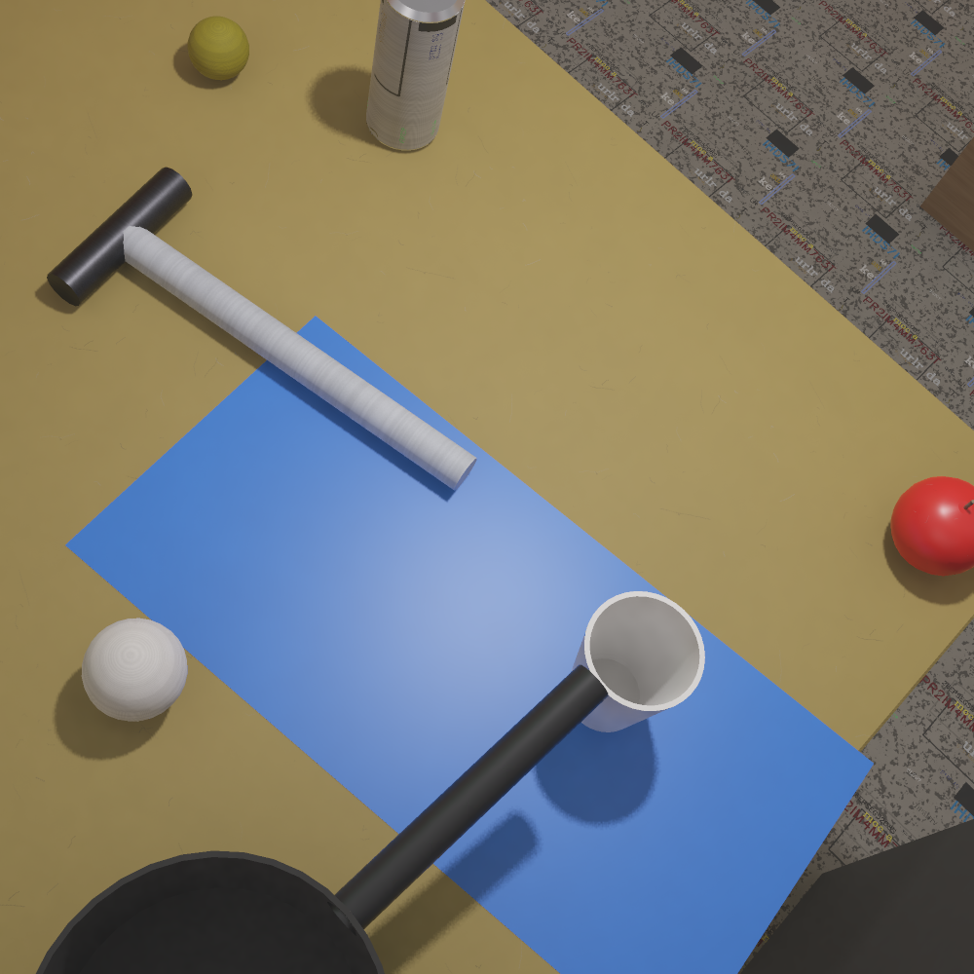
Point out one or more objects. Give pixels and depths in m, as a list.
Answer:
- cup (640, 657): 0.783 m

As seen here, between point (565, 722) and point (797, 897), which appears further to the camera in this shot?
point (797, 897)

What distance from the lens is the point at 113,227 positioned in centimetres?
84.1

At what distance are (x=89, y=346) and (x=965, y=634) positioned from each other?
1.332 m

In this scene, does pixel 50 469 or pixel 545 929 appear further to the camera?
pixel 50 469

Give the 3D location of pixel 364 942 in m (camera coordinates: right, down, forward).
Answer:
(-0.058, 0.217, 0.624)

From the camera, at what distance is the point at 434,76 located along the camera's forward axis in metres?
0.870

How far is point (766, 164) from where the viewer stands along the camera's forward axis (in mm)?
2053

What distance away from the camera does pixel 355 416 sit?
82.6 cm

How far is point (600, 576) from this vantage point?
827 millimetres

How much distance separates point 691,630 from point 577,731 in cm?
10.5

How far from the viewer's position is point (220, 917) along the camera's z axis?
27.67 inches

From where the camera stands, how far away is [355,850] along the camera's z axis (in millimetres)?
733

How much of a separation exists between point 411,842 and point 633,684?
0.209 meters

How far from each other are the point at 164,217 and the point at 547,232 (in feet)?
0.869

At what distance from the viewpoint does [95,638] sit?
715 millimetres

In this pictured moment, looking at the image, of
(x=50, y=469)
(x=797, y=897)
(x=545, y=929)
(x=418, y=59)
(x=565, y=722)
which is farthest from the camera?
(x=797, y=897)

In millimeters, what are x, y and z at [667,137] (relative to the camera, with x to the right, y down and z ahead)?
(282, -545, 2041)
